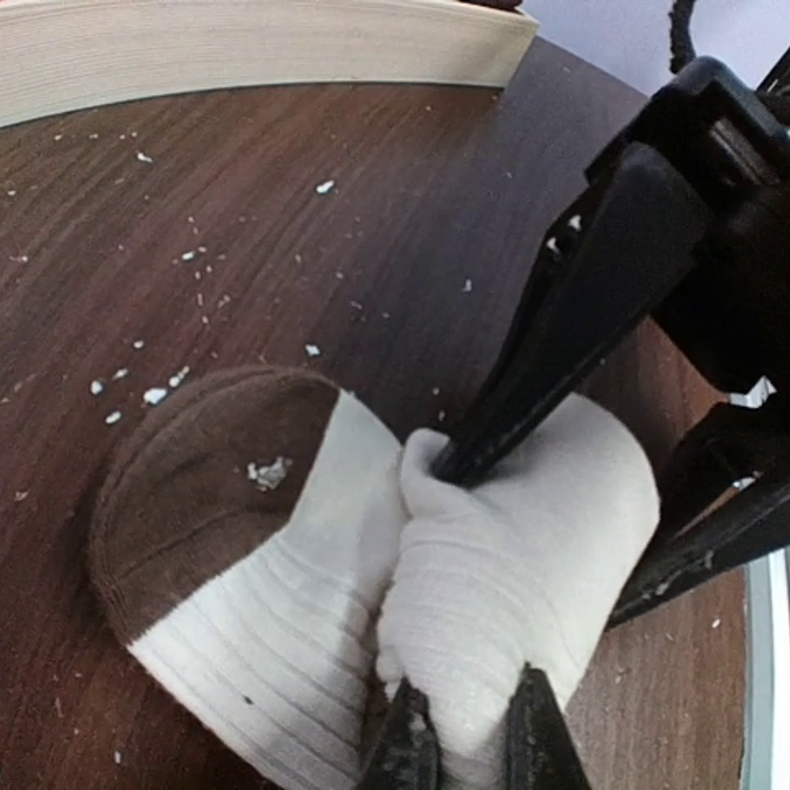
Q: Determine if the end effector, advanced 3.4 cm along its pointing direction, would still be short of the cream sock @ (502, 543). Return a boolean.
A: false
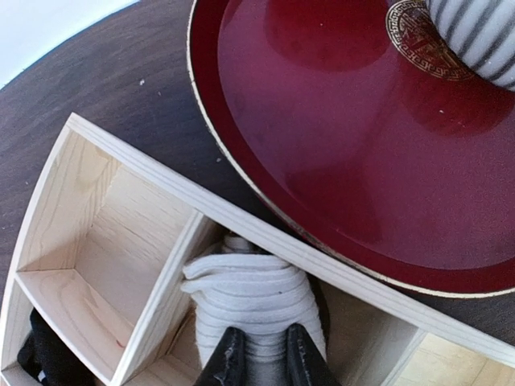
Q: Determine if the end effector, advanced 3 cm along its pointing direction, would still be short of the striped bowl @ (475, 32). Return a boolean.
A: true
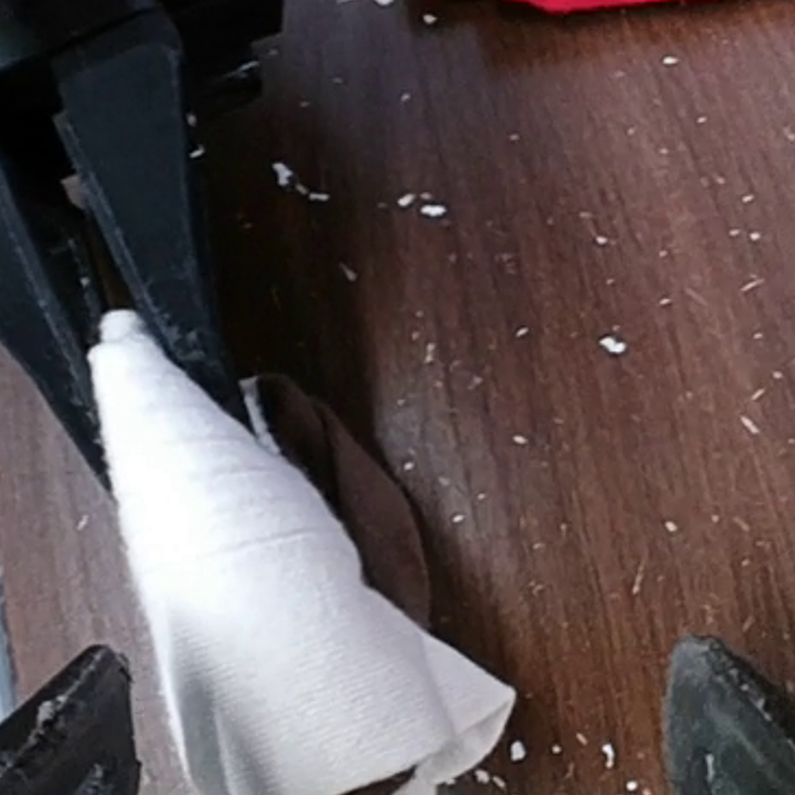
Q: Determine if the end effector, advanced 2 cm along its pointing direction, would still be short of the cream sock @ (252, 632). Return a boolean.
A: false
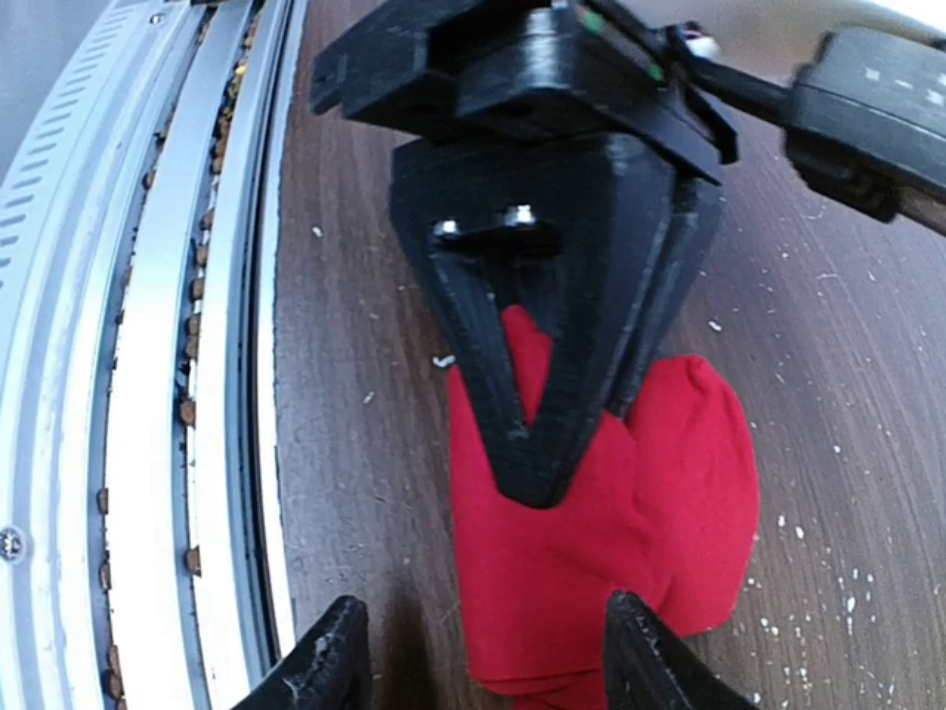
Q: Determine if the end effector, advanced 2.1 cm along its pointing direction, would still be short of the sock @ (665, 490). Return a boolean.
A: true
